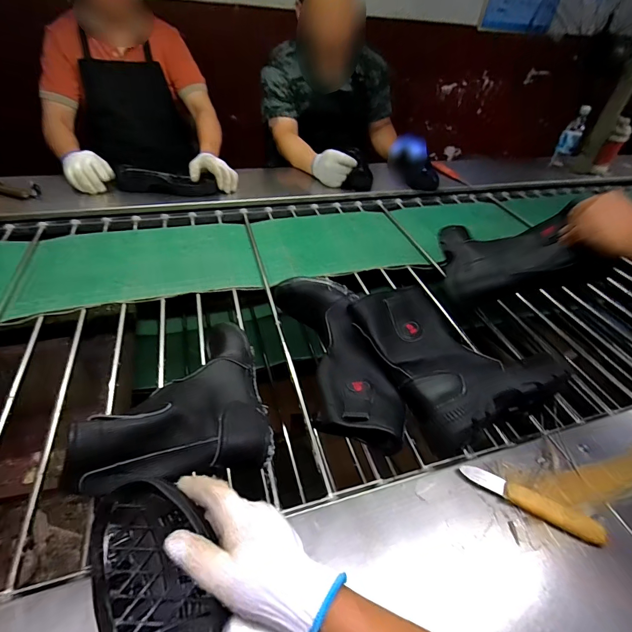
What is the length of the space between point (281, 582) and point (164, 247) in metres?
0.76

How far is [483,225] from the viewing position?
3.451 ft

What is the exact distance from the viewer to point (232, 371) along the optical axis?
1.749ft

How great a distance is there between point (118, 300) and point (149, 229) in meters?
0.28

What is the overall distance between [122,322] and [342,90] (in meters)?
1.14

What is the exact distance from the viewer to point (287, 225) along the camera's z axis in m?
0.97

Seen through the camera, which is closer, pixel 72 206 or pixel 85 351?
pixel 85 351

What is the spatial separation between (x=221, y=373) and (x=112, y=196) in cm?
74.1

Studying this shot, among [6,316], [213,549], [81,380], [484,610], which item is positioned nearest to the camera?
[213,549]

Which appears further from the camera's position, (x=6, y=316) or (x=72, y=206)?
(x=72, y=206)

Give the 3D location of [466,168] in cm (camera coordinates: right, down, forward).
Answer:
(70.5, -69.1, 168.5)

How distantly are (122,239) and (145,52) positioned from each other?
27.74 inches

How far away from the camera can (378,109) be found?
4.539 ft

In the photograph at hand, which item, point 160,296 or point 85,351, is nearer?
point 160,296

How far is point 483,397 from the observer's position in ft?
1.60

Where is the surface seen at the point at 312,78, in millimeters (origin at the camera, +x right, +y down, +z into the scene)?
(-10, -750, 1133)

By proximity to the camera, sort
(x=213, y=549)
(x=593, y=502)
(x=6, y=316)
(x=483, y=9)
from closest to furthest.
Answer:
(x=213, y=549) → (x=593, y=502) → (x=6, y=316) → (x=483, y=9)

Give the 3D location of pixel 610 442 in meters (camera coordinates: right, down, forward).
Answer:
(0.413, 0.177, 0.505)

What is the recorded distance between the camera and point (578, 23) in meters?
1.46

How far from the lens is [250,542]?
0.32m

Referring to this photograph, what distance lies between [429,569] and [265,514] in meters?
0.19

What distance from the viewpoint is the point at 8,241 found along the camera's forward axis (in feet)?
2.73

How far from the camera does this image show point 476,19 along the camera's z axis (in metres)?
2.05
